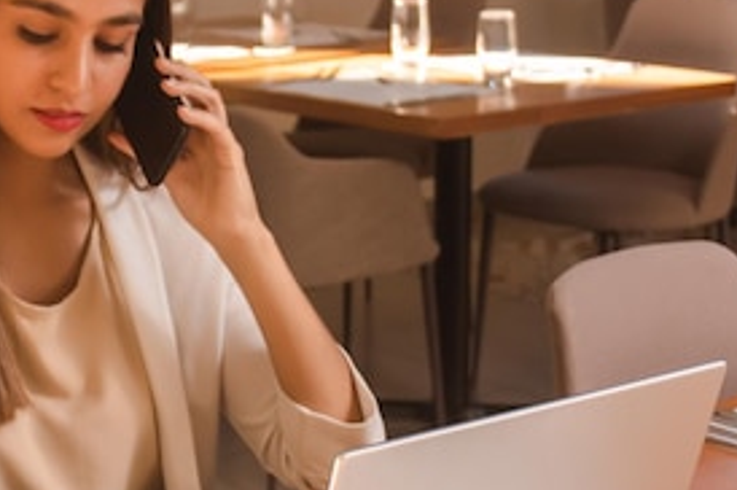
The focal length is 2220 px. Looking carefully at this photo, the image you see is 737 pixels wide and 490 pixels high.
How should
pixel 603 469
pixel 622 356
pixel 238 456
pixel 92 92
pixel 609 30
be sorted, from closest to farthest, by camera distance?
1. pixel 603 469
2. pixel 92 92
3. pixel 622 356
4. pixel 238 456
5. pixel 609 30

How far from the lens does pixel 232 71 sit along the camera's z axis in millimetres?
4788

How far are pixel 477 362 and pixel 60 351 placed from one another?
310cm

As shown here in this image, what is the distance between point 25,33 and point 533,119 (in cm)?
232

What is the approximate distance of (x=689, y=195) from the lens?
488 cm

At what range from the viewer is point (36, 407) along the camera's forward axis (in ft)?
6.85

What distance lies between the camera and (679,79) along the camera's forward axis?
4604 millimetres

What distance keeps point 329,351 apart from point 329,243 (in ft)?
7.55

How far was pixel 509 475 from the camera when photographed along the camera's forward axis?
1.48m

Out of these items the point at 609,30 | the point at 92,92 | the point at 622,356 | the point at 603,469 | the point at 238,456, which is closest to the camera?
the point at 603,469

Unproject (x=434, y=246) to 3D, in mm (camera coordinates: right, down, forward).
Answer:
(135, 3, 4577)

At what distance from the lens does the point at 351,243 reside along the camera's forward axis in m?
4.43

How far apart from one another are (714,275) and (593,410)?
4.17 feet

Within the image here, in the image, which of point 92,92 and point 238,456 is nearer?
point 92,92

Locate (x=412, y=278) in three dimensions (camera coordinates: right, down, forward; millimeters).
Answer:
(125, 95, 6308)

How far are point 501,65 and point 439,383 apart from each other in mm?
668

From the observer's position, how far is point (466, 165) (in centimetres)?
460

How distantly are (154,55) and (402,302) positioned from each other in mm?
3924

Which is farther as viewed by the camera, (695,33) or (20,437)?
(695,33)

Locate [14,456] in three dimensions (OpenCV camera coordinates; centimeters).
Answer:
(-33, 20, 207)

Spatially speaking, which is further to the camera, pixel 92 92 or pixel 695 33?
pixel 695 33

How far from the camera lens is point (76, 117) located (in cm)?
200

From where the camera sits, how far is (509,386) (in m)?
5.20
